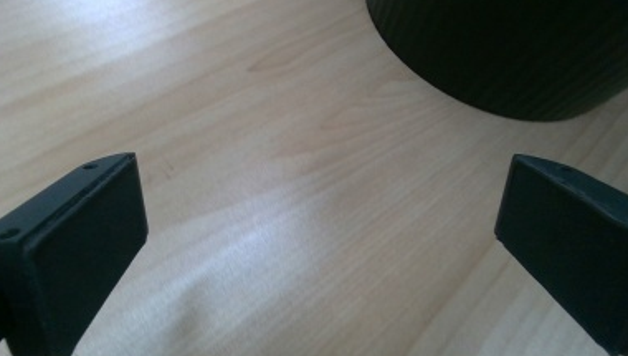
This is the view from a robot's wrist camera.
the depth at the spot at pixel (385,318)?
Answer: 0.158 m.
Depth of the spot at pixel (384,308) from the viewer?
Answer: Roughly 0.160 m.
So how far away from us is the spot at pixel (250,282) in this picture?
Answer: The depth is 0.155 m.
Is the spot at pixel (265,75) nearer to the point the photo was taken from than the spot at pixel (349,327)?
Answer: no
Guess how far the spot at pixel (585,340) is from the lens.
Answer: It's about 0.172 m away.
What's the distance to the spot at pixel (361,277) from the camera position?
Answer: It's about 0.165 m away.
